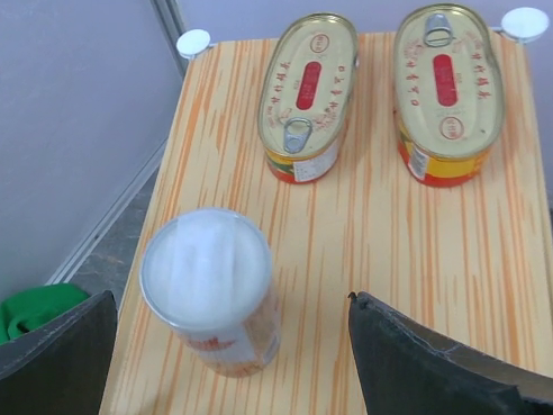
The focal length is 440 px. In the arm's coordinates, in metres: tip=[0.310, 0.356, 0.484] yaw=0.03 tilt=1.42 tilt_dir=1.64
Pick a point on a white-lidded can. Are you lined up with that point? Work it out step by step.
White-lidded can: at (205, 276)
Going straight down, the gripper lands at: (290, 406)
Error right in the picture ≈ -0.023 m
Error up in the picture ≈ 0.038 m
Picture right, in the arm's axes = (cos(yaw), sin(yaw)) = (cos(0.03), sin(0.03)) = (1.000, 0.030)
Picture up, in the arm's axes = (-sin(yaw), cos(yaw)) = (-0.030, 1.000)
Move = error right * picture right + error up * picture up = -0.023 * (1.000, 0.030) + 0.038 * (-0.030, 1.000) = (-0.024, 0.037) m
New position = tip + move = (0.310, 0.356) + (-0.024, 0.037) = (0.286, 0.393) m
Distance to move = sqrt((-0.024)^2 + 0.037^2) = 0.044 m
Lined up (within 0.02 m)? 0.044 >= 0.02, so no
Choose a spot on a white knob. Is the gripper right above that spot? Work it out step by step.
White knob: at (195, 42)
Going straight down, the gripper lands at: (290, 406)
Error right in the picture ≈ -0.068 m
Error up in the picture ≈ 0.354 m
Picture right, in the arm's axes = (cos(yaw), sin(yaw)) = (cos(0.03), sin(0.03)) = (1.000, 0.030)
Picture up, in the arm's axes = (-sin(yaw), cos(yaw)) = (-0.030, 1.000)
Move = error right * picture right + error up * picture up = -0.068 * (1.000, 0.030) + 0.354 * (-0.030, 1.000) = (-0.079, 0.352) m
New position = tip + move = (0.310, 0.356) + (-0.079, 0.352) = (0.231, 0.708) m
Distance to move = sqrt((-0.079)^2 + 0.352^2) = 0.361 m
Lined up (within 0.02 m)? 0.361 >= 0.02, so no
